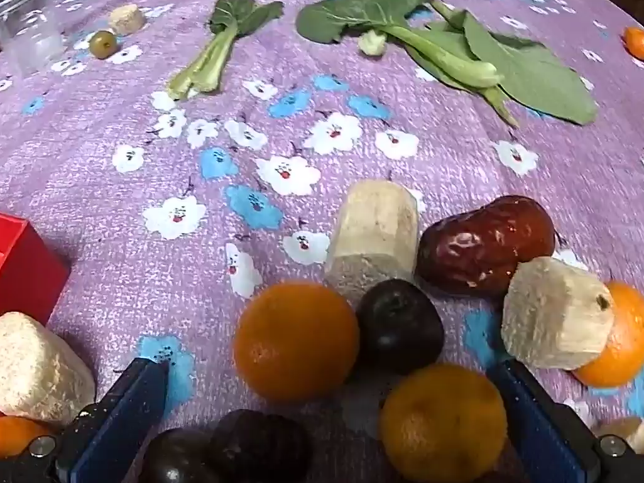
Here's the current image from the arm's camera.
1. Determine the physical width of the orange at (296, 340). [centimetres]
3.2 centimetres
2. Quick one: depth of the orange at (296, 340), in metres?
0.090 metres
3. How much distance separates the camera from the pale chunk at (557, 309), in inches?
3.5 inches
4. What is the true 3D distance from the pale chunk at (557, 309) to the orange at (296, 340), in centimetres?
6.8 centimetres
